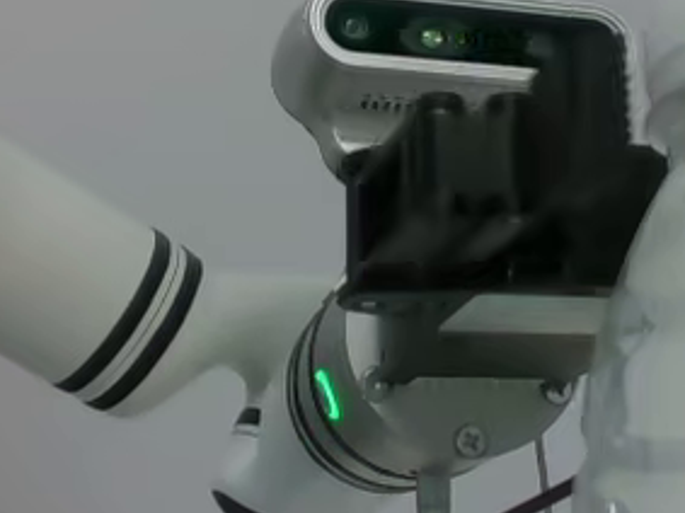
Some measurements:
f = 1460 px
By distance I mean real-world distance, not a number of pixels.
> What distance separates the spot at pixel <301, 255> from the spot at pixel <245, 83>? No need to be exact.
About 0.10 meters.
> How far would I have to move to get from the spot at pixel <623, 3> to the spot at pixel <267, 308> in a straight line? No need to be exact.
roughly 0.38 meters
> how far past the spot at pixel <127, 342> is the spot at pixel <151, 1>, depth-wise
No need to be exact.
0.33 meters more distance.
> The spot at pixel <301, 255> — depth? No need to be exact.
Looks like 0.78 meters.
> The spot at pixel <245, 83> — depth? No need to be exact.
The depth is 0.78 meters.
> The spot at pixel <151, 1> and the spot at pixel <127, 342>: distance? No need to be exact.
Roughly 0.37 meters in a straight line.
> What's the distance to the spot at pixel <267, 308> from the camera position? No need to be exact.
The camera is 0.47 meters from the spot at pixel <267, 308>.
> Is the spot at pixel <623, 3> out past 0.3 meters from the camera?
yes
